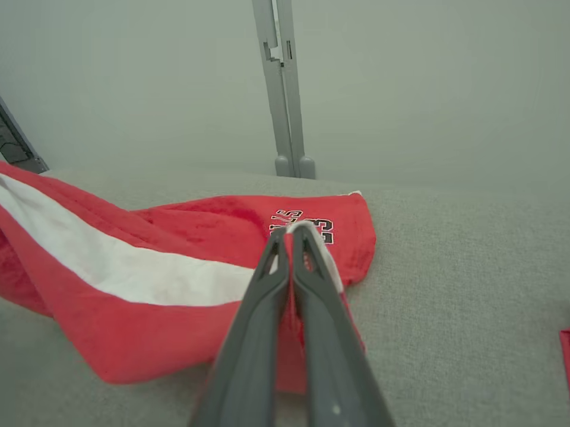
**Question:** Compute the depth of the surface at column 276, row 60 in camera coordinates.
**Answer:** 61.8 centimetres

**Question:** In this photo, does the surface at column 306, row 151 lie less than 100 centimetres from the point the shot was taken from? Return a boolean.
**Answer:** true

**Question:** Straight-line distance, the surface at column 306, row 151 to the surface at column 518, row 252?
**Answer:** 53.0 centimetres

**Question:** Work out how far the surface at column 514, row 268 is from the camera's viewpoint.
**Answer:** 25.3 centimetres

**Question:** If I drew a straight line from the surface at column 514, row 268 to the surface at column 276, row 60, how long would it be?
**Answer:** 56.6 centimetres

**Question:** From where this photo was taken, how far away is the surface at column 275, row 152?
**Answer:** 76.3 centimetres

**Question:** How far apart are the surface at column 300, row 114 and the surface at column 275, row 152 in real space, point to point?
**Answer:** 12.5 centimetres

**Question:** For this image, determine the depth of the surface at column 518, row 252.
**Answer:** 26.8 centimetres

